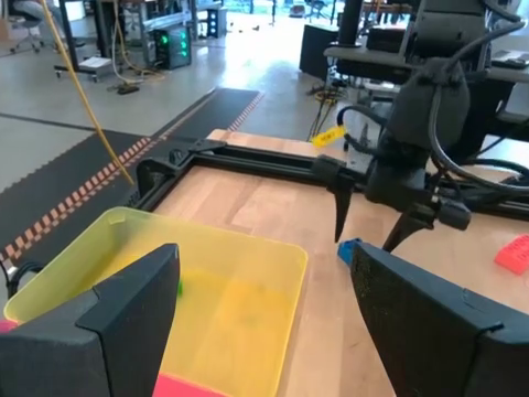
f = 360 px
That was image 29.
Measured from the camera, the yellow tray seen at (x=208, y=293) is 0.42 metres away.
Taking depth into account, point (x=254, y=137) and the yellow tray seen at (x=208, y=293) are 0.45 metres apart.
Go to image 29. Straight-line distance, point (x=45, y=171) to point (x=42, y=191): 0.25 metres.
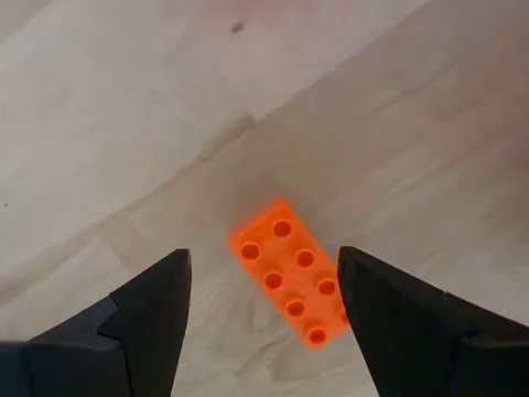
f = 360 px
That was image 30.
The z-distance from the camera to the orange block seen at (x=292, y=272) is 0.15 metres.
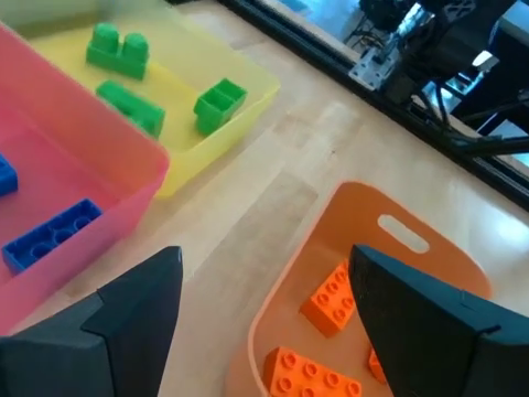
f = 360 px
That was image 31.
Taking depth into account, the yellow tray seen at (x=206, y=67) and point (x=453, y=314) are 0.39 metres apart.
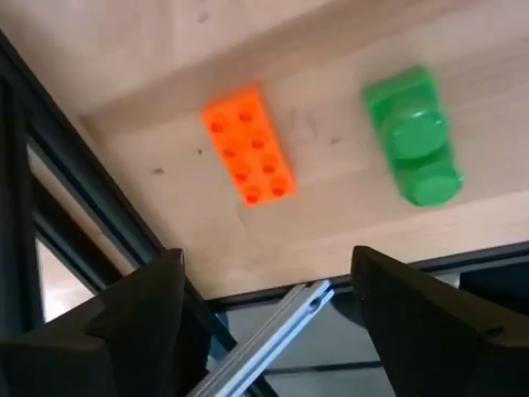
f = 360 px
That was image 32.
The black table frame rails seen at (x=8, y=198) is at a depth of 0.16 metres.
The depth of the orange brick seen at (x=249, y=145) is 0.20 metres.
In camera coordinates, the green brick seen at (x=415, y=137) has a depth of 0.17 metres.
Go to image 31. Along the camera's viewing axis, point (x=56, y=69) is 0.25 metres out.
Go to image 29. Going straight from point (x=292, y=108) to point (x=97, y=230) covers 3.22 metres.
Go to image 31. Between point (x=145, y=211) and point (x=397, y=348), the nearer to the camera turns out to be point (x=397, y=348).
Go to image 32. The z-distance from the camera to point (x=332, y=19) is 0.17 metres.
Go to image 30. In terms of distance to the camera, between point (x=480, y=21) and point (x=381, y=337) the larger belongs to point (x=480, y=21).
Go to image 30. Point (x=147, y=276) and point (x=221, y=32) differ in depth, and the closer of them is point (x=147, y=276).
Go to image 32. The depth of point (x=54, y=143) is 0.21 metres.
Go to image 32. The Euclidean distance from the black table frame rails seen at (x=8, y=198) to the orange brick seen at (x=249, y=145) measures 0.13 metres.
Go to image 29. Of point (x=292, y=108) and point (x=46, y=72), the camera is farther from point (x=46, y=72).
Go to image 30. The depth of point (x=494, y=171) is 0.17 metres.
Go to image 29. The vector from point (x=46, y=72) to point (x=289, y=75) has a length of 3.00 metres.
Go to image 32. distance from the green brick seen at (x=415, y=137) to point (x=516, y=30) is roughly 0.07 metres
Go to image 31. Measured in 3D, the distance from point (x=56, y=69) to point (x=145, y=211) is 0.13 metres.
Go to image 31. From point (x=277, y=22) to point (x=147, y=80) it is 0.33 metres.
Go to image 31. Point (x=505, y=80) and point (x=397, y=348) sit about 0.94 metres from each other.
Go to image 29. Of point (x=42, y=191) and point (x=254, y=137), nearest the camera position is point (x=254, y=137).
